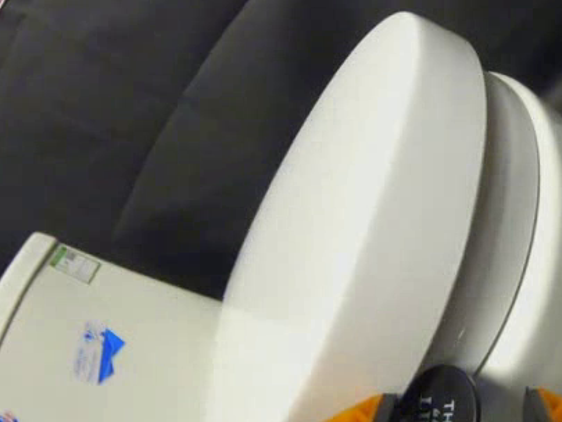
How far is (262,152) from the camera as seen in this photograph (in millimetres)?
769

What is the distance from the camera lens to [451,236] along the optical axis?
159 mm

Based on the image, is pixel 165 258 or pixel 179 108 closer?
pixel 179 108

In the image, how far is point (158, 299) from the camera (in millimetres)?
565

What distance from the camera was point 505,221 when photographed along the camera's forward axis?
17.0 centimetres

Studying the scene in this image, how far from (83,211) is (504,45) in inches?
33.09

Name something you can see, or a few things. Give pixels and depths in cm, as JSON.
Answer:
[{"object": "tank", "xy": [92, 364], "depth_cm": 45.1}]

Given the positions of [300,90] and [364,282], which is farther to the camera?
[300,90]

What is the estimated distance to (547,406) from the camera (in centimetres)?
11.3

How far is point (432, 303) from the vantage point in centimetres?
15.4

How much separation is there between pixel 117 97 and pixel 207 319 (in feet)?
1.449

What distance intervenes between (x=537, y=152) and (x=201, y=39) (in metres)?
0.605

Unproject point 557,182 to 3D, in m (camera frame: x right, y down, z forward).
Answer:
(0.118, -0.015, 0.171)

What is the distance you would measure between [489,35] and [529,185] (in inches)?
22.72

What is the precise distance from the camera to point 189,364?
49.8 centimetres

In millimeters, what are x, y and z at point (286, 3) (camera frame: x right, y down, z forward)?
(-17, -351, 625)

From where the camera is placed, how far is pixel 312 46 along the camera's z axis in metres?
0.661

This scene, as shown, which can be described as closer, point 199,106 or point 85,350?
point 85,350
